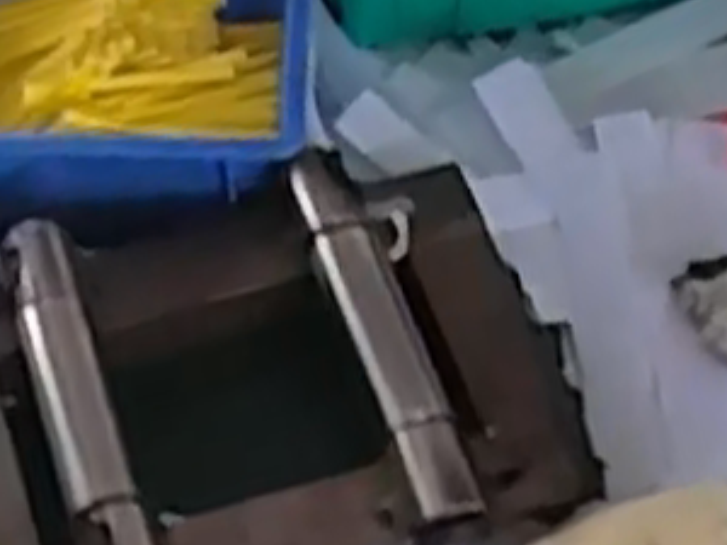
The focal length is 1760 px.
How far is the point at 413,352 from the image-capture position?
0.561 meters

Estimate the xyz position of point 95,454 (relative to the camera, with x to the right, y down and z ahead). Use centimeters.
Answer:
(-7.8, 5.3, 51.2)

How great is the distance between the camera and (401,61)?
26.23 inches

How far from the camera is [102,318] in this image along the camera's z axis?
568 mm

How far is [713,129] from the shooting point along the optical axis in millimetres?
624

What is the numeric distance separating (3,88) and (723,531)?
10.98 inches

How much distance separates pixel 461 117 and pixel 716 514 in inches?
7.19

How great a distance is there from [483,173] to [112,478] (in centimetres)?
17.9

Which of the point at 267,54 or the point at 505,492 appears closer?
the point at 505,492

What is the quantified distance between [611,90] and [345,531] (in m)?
0.207

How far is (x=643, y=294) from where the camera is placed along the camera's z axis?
1.950ft

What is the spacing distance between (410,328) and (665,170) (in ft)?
0.374

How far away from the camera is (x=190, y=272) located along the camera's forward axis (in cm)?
58.5

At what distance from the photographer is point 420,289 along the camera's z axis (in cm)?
57.9

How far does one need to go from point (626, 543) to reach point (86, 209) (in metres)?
0.217

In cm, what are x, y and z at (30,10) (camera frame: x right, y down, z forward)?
(-11.7, -9.2, 61.9)

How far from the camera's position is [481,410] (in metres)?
0.546

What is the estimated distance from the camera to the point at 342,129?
61.1 cm

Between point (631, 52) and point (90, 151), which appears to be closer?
point (90, 151)

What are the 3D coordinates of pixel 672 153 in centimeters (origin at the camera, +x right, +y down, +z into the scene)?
(10.8, -4.2, 61.8)
